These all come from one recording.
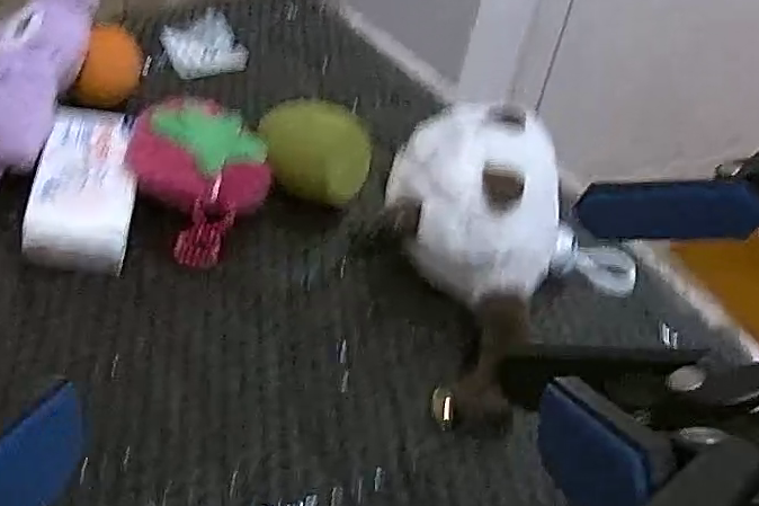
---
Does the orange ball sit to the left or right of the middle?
Left
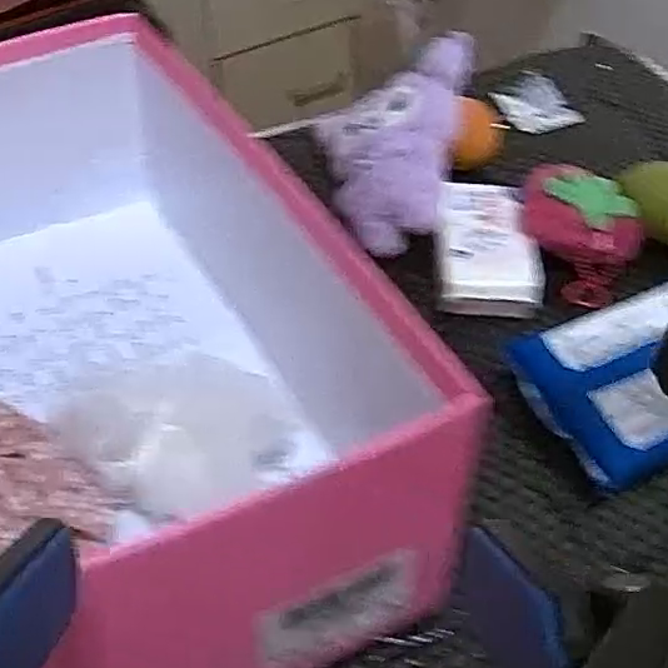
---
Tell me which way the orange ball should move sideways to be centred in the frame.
Left
